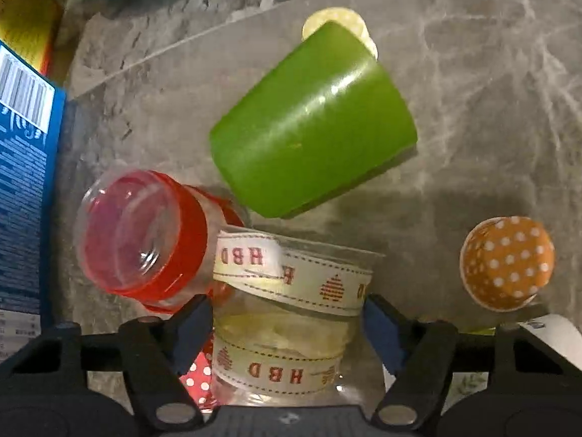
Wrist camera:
To grasp the green cup at (329, 116), what opening width is needed? [cm] No need to be exact. Number only. 8
